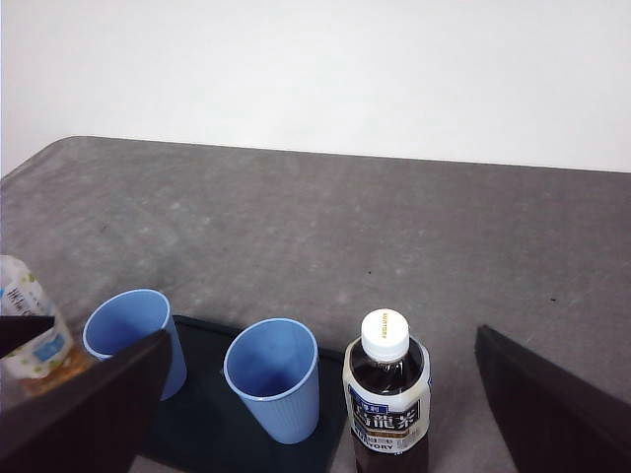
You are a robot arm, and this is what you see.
Q: How much approach distance remains between the fingertips and the cups?
A: 0.306 m
Q: how much do we translate the arm in the plane perpendicular to the gripper's axis to target the tray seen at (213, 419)
A: left by 0.115 m; down by 0.276 m
Q: How far apart sideways are the gripper tips and the cups, and in what direction?
A: left by 0.209 m
Q: Looking through the gripper camera, what's the vertical distance between the gripper's aim line and the dark bottle?
A: down by 0.136 m
Q: To get my fingers lined up with the dark bottle, which way and how far do I move sideways?
A: right by 0.041 m
Q: Tell me whether the jaws would still fall short of the dark bottle once pushed 0.28 m along their axis.
A: no
